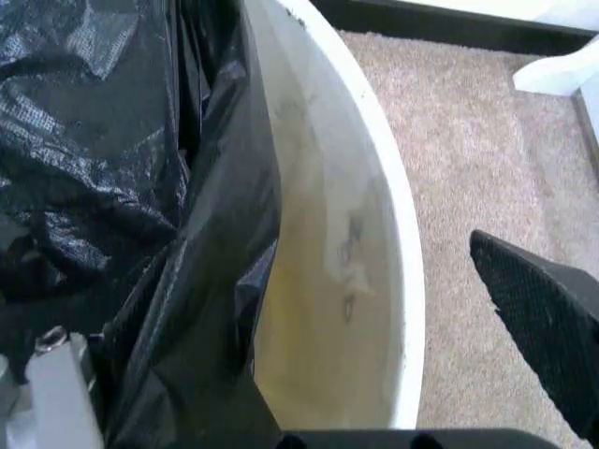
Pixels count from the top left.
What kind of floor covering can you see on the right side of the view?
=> Beige carpet
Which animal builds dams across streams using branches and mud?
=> The beaver
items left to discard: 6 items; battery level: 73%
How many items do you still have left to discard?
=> 6 items
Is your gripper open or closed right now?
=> The gripper appears to be open, with its fingers spread apart.
Q: distance between the trash bin wall @ (x=374, y=186) and the spot at (x=515, y=312)? Answer in a sentence.
=> The vector from the trash bin wall @ (x=374, y=186) to the spot at (x=515, y=312) has a length of 7.6 centimetres.
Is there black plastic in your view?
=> Yes, there is shiny, crinkled black plastic on the left.
